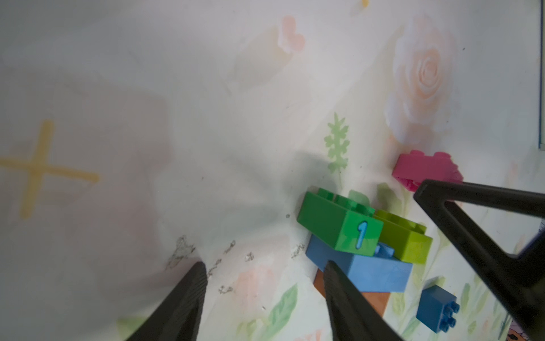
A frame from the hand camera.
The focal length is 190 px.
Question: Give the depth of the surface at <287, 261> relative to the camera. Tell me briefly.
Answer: Roughly 4.8 inches from the viewpoint.

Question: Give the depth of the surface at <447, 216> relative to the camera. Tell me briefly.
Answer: Roughly 4.6 inches from the viewpoint.

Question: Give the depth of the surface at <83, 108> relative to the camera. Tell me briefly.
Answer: Roughly 2.7 inches from the viewpoint.

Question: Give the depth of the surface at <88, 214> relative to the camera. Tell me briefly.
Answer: Roughly 2.9 inches from the viewpoint.

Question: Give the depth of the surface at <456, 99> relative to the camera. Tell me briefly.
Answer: Roughly 7.3 inches from the viewpoint.

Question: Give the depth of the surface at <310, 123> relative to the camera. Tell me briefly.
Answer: Roughly 4.5 inches from the viewpoint.

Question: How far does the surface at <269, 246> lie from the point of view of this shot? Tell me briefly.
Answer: Depth: 4.5 inches.

